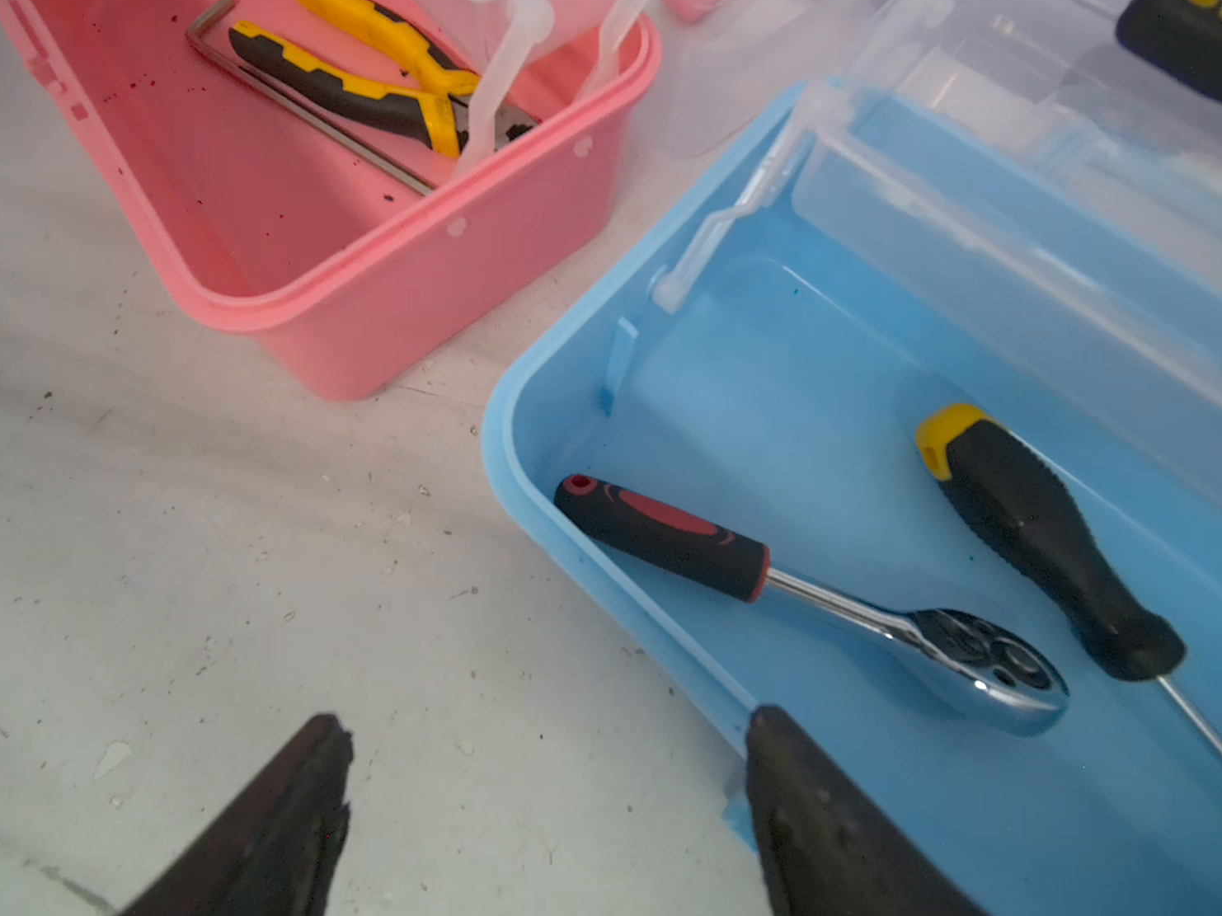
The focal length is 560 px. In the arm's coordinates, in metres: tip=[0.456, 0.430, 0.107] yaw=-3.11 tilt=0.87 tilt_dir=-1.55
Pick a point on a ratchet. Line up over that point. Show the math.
Ratchet: pixel (814, 600)
Where the gripper would land: (539, 718)
Gap right in the picture: about 0.085 m
Gap up in the picture: about 0.033 m
Picture right, in the arm's axes = (cos(yaw), sin(yaw)) = (cos(-3.11), sin(-3.11)) = (-1.000, -0.032)
Picture up, in the arm's axes = (-sin(yaw), cos(yaw)) = (0.032, -1.000)
Move = gap right * picture right + gap up * picture up = 0.085 * (-1.000, -0.032) + 0.033 * (0.032, -1.000) = (-0.084, -0.036) m
Goal = tip + move = (0.456, 0.430) + (-0.084, -0.036) = (0.372, 0.394) m
Length of the move = sqrt((-0.084)^2 + (-0.036)^2) = 0.091 m
Lined up before the move (within 0.02 m)? 0.091 >= 0.02, so no
